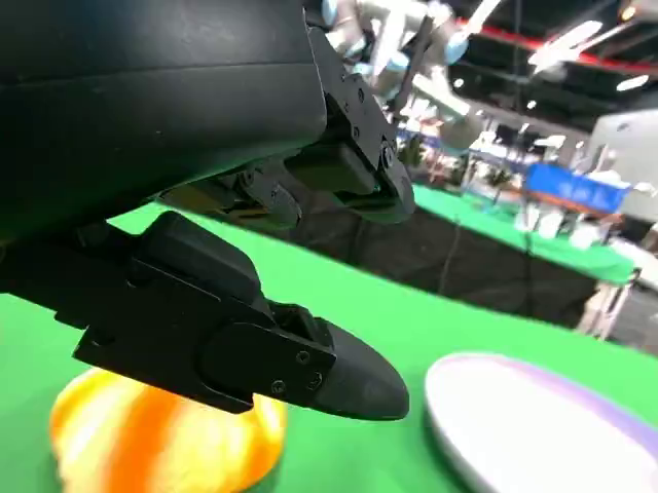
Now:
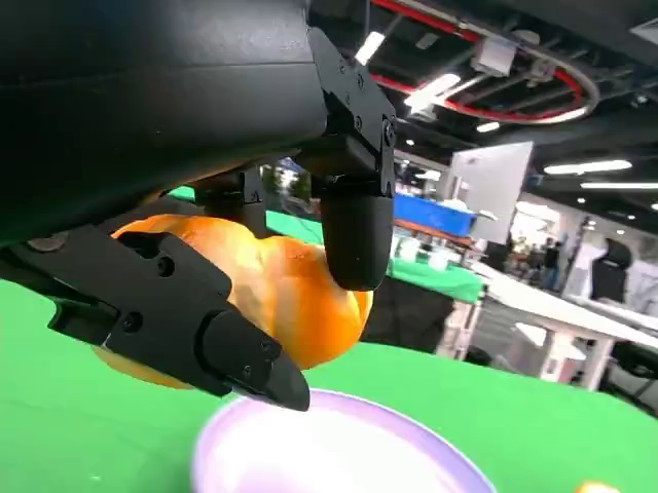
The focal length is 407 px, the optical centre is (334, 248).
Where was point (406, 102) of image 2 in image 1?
[531, 59]
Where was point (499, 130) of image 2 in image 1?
[646, 87]
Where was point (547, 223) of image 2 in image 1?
out of view
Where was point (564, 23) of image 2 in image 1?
out of view
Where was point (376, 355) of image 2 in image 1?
[535, 332]
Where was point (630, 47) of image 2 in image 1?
out of view
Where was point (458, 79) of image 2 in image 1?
[598, 28]
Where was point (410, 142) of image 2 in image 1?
[532, 104]
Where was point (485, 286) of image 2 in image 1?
[637, 268]
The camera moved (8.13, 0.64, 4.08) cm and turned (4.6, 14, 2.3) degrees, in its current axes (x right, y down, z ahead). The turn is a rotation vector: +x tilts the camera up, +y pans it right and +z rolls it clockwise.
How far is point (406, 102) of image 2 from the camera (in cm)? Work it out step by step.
In image 1: (531, 59)
Lens distortion: small
With the camera's turn undone = (531, 59) rotated by (-4.6, -14, -2.3) degrees = (409, 105)
Shift in x = 409 − 406 = 3 px, too small to triangulate
Estimated depth ≈ 572.5 cm
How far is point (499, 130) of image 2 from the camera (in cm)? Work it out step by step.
In image 1: (646, 87)
Lens distortion: small
With the camera's turn undone = (646, 87) rotated by (-4.6, -14, -2.3) degrees = (500, 134)
Shift in y = 134 − 130 = 4 px, too small to triangulate
Estimated depth ≈ 590.9 cm
